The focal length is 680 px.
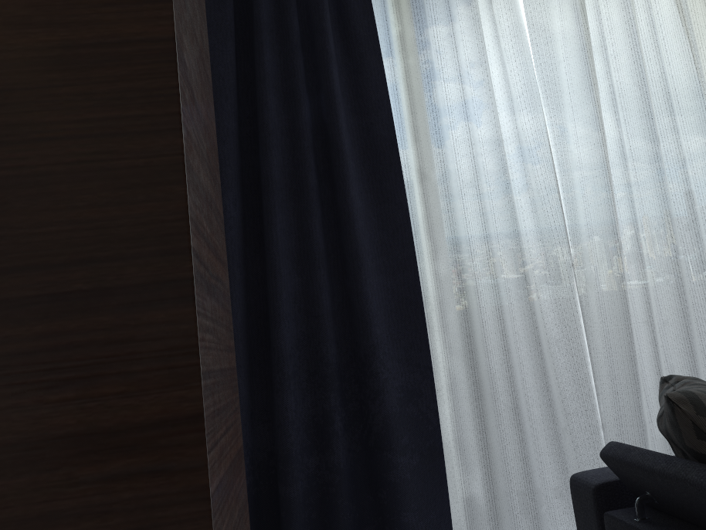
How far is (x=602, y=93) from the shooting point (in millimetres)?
2679

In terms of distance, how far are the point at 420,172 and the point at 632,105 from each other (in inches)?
35.9

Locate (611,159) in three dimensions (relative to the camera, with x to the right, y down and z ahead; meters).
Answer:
(1.02, -0.42, 2.65)

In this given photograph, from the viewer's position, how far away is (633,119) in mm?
2670

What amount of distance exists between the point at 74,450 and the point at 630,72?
260 centimetres

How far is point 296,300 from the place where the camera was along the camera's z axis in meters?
2.38

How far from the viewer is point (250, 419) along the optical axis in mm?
2326

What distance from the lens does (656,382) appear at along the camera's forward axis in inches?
98.8

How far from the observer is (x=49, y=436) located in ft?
2.31

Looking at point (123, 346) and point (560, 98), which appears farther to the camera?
point (560, 98)

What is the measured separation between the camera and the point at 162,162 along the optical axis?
0.75m

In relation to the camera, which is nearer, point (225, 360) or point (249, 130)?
point (225, 360)

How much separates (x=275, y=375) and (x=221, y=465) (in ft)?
4.86

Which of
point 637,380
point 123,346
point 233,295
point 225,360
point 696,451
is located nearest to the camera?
point 123,346

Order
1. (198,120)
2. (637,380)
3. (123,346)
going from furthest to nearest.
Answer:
1. (637,380)
2. (198,120)
3. (123,346)

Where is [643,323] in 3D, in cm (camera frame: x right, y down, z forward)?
(109, 22, 255)

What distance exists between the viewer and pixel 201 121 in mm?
984

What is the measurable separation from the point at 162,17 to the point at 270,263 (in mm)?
1593

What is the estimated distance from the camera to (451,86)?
2629mm

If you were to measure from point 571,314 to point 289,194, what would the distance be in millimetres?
1127

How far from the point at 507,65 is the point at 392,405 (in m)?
1.39

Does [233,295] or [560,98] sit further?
[560,98]

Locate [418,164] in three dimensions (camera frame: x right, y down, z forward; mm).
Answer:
(251, -388, 2598)
